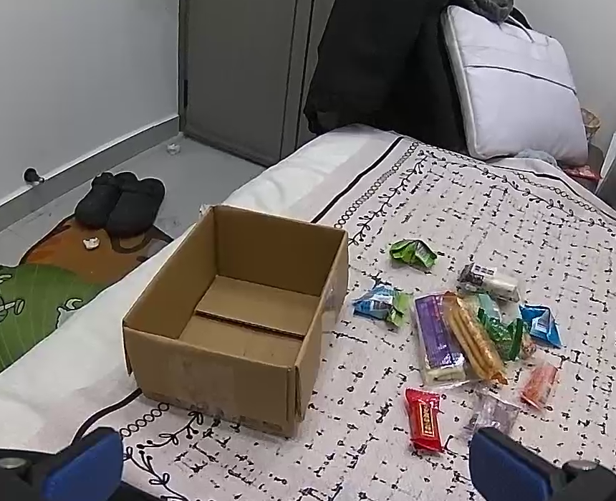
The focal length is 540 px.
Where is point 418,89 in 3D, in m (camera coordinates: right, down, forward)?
(0.188, -0.276, 0.868)

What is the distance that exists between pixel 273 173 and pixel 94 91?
0.988 metres

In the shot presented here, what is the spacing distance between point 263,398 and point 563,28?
3.643 feet

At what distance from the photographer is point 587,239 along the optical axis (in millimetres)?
721

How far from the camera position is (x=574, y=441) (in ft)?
1.434

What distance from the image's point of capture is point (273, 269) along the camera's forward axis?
57.8 centimetres

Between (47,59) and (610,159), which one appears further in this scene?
(47,59)

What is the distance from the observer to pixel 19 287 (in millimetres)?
1154

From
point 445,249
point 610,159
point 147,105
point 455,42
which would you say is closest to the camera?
point 445,249

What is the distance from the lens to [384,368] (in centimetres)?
50.9

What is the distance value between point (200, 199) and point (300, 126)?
0.377 meters

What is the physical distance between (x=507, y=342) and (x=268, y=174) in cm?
42.6

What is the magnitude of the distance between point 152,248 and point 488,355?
1041mm

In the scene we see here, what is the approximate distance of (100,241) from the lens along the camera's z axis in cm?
132.7

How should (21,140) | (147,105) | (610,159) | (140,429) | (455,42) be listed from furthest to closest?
(147,105), (21,140), (610,159), (455,42), (140,429)

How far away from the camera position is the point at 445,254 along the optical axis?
0.663 m

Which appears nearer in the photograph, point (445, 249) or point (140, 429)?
point (140, 429)

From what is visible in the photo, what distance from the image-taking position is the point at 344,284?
1.784ft

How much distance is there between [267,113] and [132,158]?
0.477 m

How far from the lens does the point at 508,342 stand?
50.6cm

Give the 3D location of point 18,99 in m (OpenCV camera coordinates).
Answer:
(-0.771, -0.426, 1.248)

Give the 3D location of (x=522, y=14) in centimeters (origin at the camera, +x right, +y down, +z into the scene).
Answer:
(47.1, -53.1, 103.1)

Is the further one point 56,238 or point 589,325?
point 56,238
